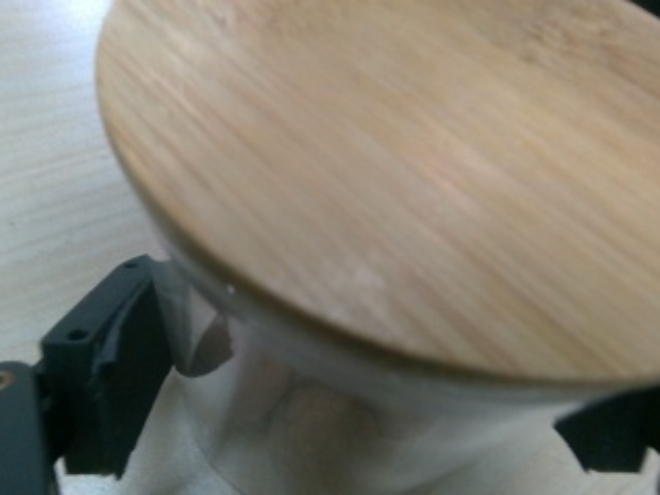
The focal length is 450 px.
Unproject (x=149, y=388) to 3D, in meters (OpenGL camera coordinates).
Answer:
(-0.031, -0.025, -0.075)

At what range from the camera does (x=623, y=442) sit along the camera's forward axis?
2.88 inches

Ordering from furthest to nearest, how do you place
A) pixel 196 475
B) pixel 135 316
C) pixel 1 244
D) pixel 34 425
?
pixel 1 244 > pixel 196 475 > pixel 135 316 > pixel 34 425

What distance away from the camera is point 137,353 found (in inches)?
2.77

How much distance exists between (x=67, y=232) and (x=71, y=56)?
9.1cm

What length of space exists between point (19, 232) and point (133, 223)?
3.2cm

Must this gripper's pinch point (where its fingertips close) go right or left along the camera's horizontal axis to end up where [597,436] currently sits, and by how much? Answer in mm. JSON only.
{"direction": "right", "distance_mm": 43}

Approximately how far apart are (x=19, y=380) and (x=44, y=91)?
143mm

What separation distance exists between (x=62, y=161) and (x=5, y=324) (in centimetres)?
5.9

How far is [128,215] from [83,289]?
28 mm

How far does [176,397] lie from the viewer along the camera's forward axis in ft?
0.315

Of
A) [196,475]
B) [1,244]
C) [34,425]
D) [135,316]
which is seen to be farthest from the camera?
[1,244]

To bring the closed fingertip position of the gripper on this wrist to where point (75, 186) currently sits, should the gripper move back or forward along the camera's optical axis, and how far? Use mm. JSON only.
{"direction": "forward", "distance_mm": 21}

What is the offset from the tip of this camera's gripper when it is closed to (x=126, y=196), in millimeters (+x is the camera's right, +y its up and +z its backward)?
(-64, 24, -23)

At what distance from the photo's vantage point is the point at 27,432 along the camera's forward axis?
4.9 centimetres

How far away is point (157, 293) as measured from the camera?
0.256 feet

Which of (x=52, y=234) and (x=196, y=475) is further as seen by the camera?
(x=52, y=234)

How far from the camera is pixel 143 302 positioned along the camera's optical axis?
0.073 meters

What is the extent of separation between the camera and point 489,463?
0.112 metres

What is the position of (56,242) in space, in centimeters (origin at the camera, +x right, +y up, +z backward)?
(-7.9, 0.1, -12.2)

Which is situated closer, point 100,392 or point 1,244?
point 100,392

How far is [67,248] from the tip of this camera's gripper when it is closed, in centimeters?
7.6

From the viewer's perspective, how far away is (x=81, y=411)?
61 mm

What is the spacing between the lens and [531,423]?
111mm

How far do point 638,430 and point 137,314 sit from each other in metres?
0.079

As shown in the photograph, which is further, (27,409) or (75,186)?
(75,186)

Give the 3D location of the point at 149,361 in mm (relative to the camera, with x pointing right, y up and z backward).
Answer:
(-31, -20, -75)
